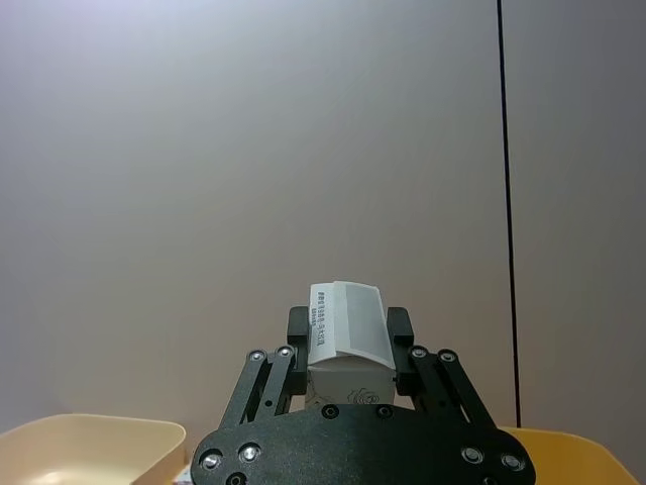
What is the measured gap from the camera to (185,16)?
517 mm

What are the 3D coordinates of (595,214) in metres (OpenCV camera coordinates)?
(0.276, -0.028, 0.401)

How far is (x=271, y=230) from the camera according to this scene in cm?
49.0

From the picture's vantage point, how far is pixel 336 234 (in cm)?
46.9

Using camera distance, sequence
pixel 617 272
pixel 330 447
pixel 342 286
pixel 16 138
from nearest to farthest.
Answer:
pixel 330 447 → pixel 342 286 → pixel 617 272 → pixel 16 138

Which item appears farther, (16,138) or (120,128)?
(16,138)

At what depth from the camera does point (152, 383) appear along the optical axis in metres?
0.536

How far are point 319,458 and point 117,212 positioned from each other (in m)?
0.536

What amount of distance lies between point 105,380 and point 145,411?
77 mm

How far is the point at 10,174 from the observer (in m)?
0.595

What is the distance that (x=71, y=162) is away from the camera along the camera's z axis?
567 mm

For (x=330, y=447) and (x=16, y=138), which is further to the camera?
(x=16, y=138)

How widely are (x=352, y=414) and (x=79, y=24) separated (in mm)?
674

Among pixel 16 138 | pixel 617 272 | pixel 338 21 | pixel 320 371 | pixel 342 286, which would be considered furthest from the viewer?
pixel 16 138

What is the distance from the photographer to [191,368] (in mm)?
521

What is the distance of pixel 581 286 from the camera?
40.4 cm

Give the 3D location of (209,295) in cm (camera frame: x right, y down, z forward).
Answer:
(-14.9, 6.9, 51.3)

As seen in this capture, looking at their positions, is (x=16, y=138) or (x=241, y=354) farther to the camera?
(x=16, y=138)

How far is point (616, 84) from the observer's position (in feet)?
1.299

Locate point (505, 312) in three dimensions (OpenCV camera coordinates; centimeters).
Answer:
(19.3, 7.5, 42.3)

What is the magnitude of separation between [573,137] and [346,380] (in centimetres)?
39.1

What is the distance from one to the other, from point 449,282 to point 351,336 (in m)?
0.308

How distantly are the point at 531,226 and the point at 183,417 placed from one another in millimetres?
489
